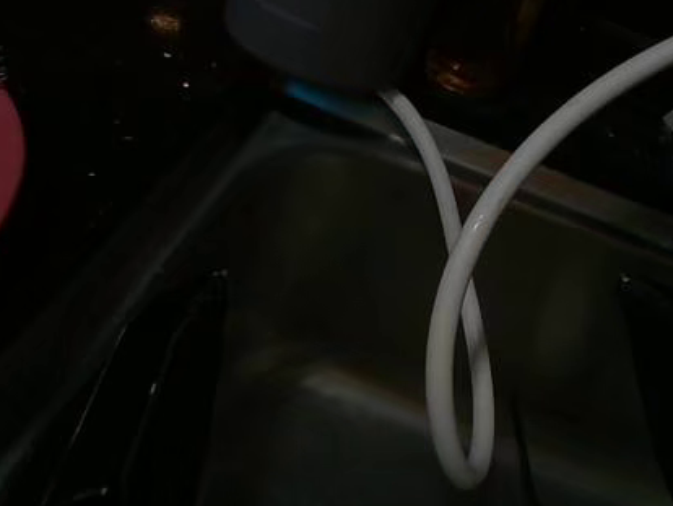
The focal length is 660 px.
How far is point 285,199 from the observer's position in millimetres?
355

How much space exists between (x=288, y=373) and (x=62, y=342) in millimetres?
226

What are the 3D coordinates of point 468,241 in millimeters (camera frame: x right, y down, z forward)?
(52, -5, 257)

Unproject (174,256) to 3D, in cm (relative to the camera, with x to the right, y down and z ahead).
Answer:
(-6.5, 0.1, 27.2)

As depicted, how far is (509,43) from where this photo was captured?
379 mm

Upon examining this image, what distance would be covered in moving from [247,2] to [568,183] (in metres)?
0.202

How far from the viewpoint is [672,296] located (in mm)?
96

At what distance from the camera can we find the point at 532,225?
1.176ft

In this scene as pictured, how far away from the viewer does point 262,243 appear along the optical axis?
358mm

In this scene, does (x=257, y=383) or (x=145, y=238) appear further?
(x=257, y=383)

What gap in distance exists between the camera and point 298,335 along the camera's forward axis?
41.9cm

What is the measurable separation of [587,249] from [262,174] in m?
0.182

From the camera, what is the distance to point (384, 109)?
0.369 metres

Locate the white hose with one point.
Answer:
(464, 298)

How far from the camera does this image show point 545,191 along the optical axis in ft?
1.173

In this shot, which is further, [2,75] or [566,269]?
[566,269]

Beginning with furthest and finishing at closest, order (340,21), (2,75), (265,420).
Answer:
(265,420) → (340,21) → (2,75)

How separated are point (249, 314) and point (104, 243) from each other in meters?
0.169
